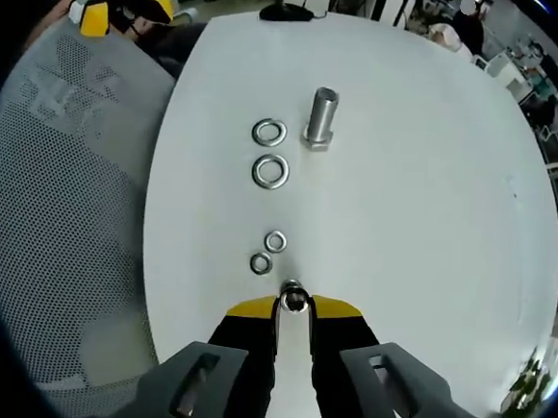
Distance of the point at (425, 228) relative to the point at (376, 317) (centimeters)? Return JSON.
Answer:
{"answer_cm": 10.6}
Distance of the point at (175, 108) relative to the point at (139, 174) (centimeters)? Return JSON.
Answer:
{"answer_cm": 9.8}
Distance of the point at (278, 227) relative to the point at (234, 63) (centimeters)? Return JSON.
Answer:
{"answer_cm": 24.9}
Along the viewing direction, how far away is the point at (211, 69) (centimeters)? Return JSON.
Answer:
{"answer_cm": 24.0}
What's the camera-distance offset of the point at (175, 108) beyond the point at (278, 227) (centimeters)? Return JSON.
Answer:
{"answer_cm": 4.3}
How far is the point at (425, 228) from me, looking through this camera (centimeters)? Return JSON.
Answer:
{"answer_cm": 17.5}
